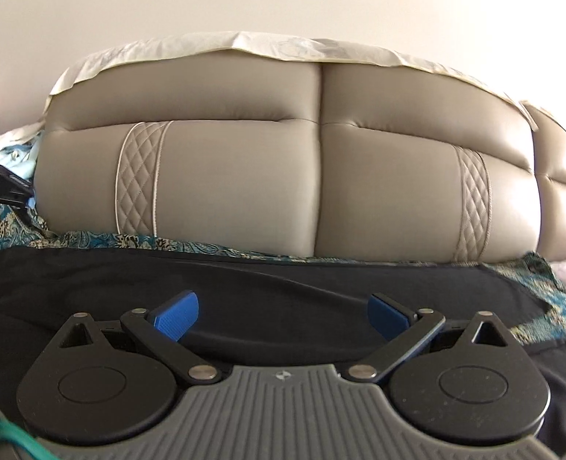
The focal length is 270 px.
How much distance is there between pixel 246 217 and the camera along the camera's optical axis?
52.1cm

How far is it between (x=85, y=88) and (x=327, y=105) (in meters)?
0.610

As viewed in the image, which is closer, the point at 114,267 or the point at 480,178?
the point at 114,267

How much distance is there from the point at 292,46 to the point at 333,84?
0.453 ft

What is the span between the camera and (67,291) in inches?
9.54

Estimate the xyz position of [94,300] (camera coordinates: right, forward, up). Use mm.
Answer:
(-207, 242, -78)

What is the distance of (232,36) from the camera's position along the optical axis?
51.9 cm

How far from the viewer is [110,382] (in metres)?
0.046

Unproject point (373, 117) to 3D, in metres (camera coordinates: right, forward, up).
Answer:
(0.197, 0.542, 0.246)

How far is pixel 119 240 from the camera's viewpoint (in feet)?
1.515

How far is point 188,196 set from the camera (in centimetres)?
50.3

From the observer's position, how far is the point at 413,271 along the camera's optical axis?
0.407 meters

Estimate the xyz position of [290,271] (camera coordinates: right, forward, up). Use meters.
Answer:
(0.011, 0.390, -0.059)

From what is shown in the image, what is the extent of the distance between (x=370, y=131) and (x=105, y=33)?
80.8 centimetres

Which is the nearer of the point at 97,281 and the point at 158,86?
the point at 97,281

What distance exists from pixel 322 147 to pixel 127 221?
433mm

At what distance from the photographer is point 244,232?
20.70 inches

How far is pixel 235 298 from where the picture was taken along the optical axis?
303 millimetres

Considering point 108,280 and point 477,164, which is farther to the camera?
point 477,164

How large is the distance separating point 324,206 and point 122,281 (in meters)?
0.391

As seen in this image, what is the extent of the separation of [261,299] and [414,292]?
0.211m
